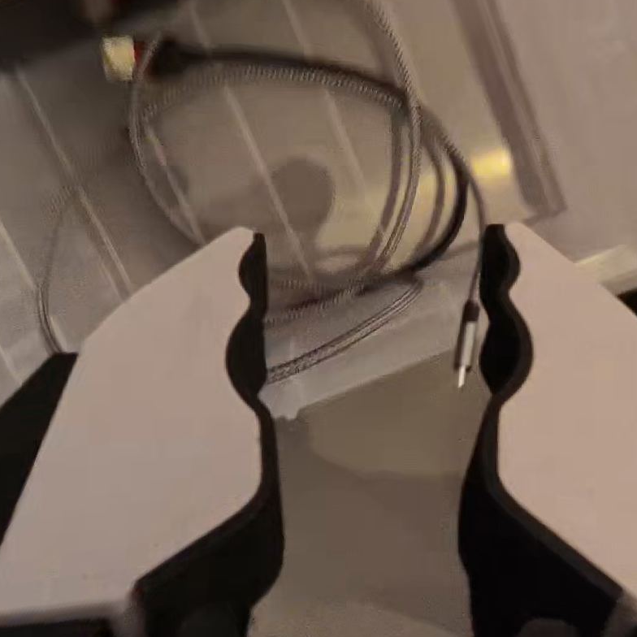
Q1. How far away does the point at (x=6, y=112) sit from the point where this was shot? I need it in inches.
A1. 9.7 in.

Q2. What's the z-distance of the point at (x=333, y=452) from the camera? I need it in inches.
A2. 11.6 in.

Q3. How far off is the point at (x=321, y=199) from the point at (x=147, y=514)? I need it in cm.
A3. 20.2 cm.

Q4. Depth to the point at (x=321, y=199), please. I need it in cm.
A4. 26.2 cm.

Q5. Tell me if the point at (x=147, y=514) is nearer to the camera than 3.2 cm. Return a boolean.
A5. False

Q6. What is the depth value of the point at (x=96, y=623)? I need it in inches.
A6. 2.6 in.

